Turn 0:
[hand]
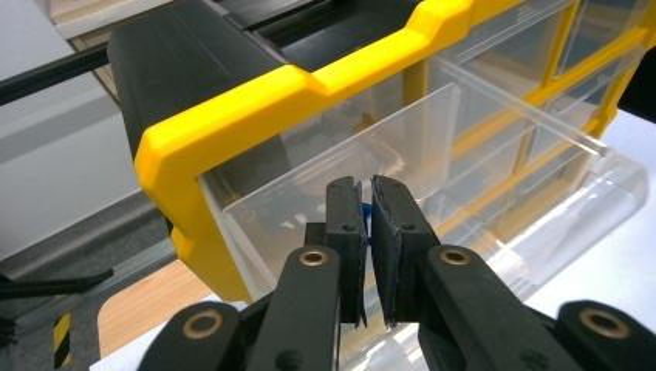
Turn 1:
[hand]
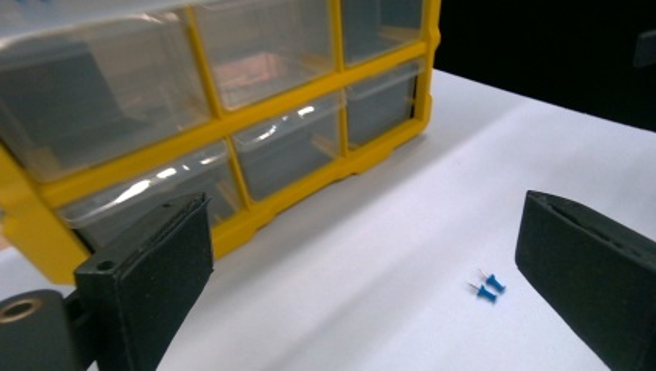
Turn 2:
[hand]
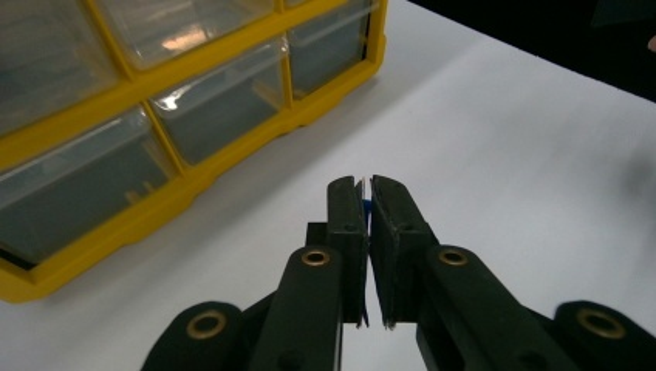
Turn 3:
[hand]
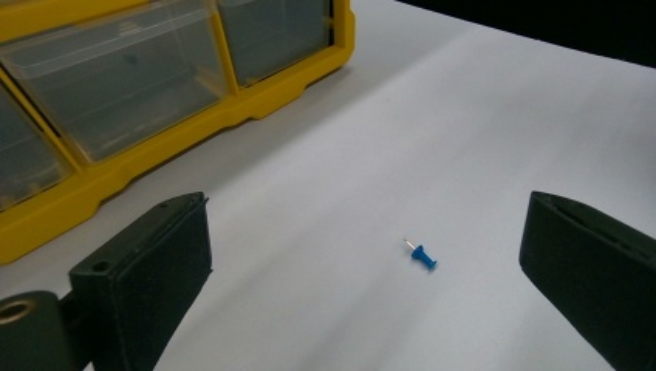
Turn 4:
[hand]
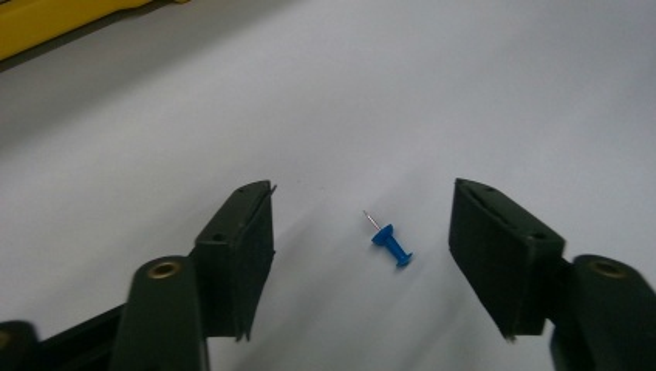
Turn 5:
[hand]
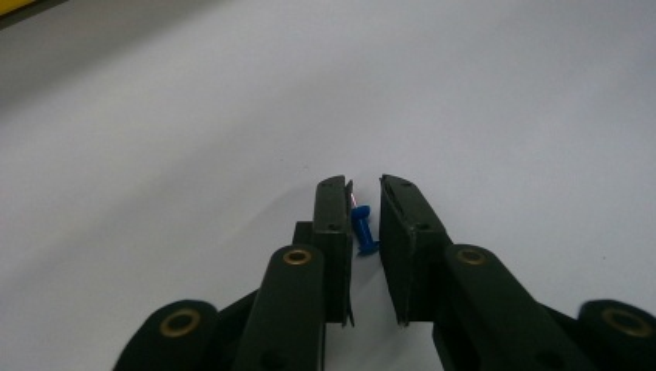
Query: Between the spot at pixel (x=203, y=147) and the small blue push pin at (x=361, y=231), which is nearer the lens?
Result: The small blue push pin at (x=361, y=231)
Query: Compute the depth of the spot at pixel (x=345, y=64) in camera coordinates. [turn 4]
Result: 16.3 centimetres
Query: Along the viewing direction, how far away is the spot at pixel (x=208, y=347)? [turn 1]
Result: 23.7 centimetres
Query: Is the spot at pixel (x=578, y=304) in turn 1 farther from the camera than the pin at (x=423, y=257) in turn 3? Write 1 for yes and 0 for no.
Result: 0
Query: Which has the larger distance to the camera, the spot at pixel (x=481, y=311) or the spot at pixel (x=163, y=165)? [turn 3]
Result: The spot at pixel (x=163, y=165)
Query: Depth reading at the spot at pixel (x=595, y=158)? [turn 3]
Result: 24.1 centimetres
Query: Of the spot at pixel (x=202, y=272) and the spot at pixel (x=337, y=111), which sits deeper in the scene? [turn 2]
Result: The spot at pixel (x=337, y=111)
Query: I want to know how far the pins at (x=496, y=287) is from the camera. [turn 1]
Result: 25.6 centimetres
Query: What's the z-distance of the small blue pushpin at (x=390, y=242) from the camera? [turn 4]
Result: 11.5 centimetres
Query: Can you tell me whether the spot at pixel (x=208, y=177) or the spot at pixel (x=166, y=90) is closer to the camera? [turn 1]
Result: The spot at pixel (x=166, y=90)
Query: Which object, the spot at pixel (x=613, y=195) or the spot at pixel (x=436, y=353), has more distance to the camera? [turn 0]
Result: The spot at pixel (x=613, y=195)
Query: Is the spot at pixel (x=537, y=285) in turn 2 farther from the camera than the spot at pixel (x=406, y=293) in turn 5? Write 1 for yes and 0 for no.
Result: 1
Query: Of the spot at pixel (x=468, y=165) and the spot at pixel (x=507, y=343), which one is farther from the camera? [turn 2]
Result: The spot at pixel (x=468, y=165)
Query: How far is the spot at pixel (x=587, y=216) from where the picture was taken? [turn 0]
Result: 9.6 centimetres
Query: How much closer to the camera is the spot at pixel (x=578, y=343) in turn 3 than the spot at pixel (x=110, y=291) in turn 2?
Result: 8.6 centimetres
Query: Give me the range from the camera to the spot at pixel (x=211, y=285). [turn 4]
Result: 6.7 centimetres
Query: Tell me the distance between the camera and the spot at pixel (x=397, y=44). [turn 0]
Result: 14.6 centimetres
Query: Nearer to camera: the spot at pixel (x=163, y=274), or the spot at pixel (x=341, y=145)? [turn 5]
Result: The spot at pixel (x=163, y=274)
